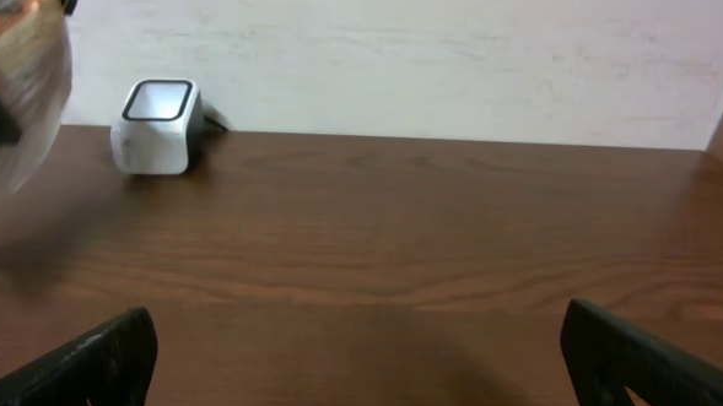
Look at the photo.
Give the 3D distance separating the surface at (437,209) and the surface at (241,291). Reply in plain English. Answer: 9.0 inches or so.
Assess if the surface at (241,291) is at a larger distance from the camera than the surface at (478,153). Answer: No
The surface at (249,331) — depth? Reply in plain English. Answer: Close to 11.5 inches.
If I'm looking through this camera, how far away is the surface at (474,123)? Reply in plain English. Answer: Its depth is about 23.8 inches.
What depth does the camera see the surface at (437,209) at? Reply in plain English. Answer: It's roughly 17.5 inches from the lens.
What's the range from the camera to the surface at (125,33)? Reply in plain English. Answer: Roughly 21.0 inches from the viewpoint.
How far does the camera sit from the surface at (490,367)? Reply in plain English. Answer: Somewhere near 10.9 inches.
